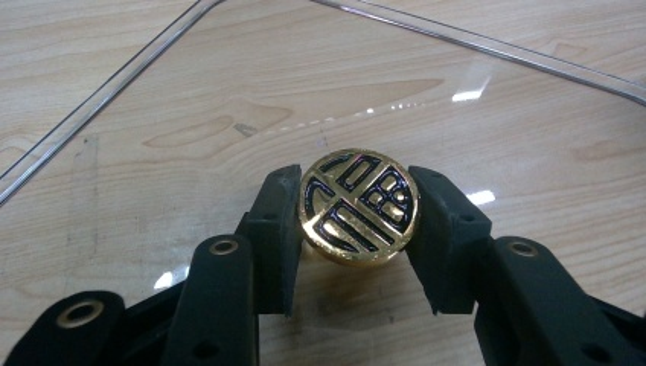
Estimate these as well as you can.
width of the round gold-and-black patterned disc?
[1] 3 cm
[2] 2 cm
[1]

